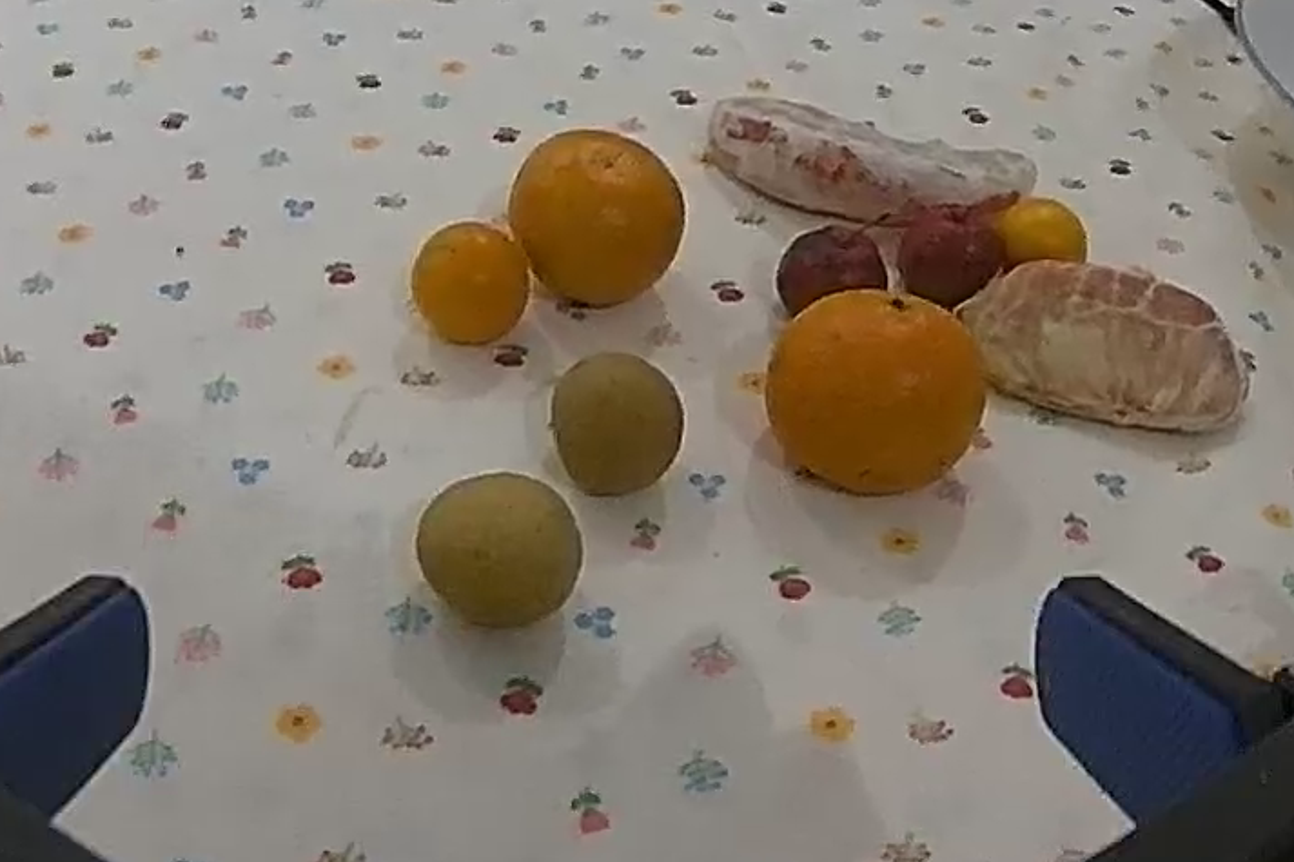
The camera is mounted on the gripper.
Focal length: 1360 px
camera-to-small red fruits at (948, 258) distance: 31.8cm
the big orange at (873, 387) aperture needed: 4.4cm
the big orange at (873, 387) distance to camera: 25.4cm
